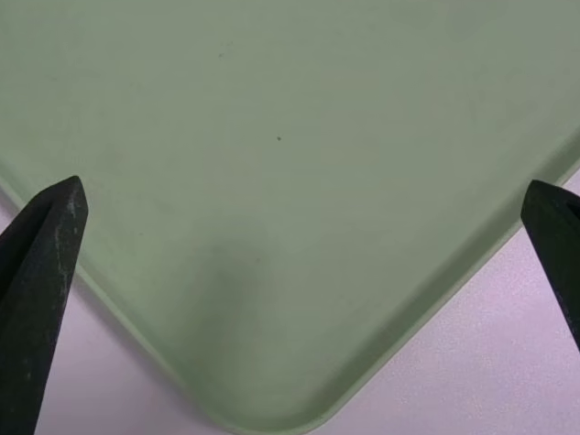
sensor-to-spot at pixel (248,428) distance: 212 millimetres.
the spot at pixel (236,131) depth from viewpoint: 227 millimetres.
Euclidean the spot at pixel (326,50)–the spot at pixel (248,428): 148 millimetres.
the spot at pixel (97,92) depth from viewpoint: 222 millimetres.
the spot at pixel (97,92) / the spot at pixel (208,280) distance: 83 millimetres.
